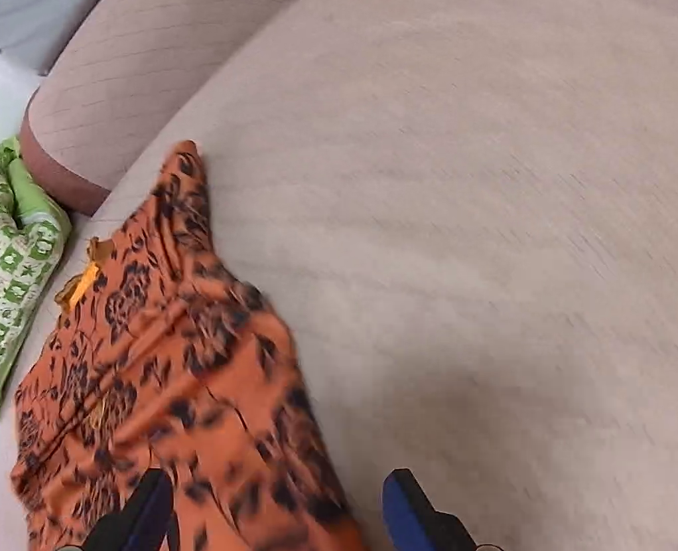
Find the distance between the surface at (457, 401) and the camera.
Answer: 164mm.
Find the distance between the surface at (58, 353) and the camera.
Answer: 409mm.
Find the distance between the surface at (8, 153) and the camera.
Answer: 650mm.
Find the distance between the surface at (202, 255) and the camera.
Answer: 288mm.
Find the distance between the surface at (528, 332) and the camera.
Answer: 159mm.
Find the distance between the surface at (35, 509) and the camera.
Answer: 315mm.
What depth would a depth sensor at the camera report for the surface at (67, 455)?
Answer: 327mm.
